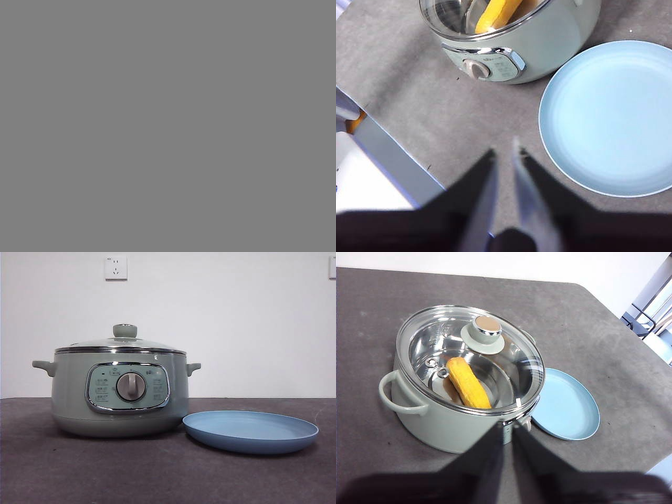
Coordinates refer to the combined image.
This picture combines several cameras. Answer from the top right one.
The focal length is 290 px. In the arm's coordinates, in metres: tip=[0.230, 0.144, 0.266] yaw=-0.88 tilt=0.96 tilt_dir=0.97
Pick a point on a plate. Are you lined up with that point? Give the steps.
Plate: pixel (625, 117)
Spot straight below the gripper: (585, 224)
Error right in the image ≈ 0.065 m
Error up in the image ≈ 0.120 m
Image right, in the arm's axes = (cos(yaw), sin(yaw)) = (cos(-0.88), sin(-0.88)) = (0.637, -0.771)
Image up, in the arm's axes = (-sin(yaw), cos(yaw)) = (0.771, 0.637)
Move = error right × image right + error up × image up = 0.065 × (0.637, -0.771) + 0.120 × (0.771, 0.637) = (0.134, 0.026) m
Target = tip + move = (0.230, 0.144) + (0.134, 0.026) = (0.364, 0.170) m
Distance to move = √(0.134² + 0.026²) = 0.136 m
Lined up (within 0.02 m)? 0.136 ≥ 0.02, so no
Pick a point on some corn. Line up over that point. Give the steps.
Corn: pixel (503, 0)
Spot straight below the gripper: (585, 224)
Error right in the image ≈ -0.068 m
Error up in the image ≈ 0.296 m
Image right, in the arm's axes = (cos(yaw), sin(yaw)) = (cos(-0.88), sin(-0.88)) = (0.637, -0.771)
Image up, in the arm's axes = (-sin(yaw), cos(yaw)) = (0.771, 0.637)
Move = error right × image right + error up × image up = -0.068 × (0.637, -0.771) + 0.296 × (0.771, 0.637) = (0.185, 0.241) m
Target = tip + move = (0.230, 0.144) + (0.185, 0.241) = (0.415, 0.385) m
Distance to move = √(0.185² + 0.241²) = 0.304 m
Already lined up (within 0.02 m)? 0.304 ≥ 0.02, so no
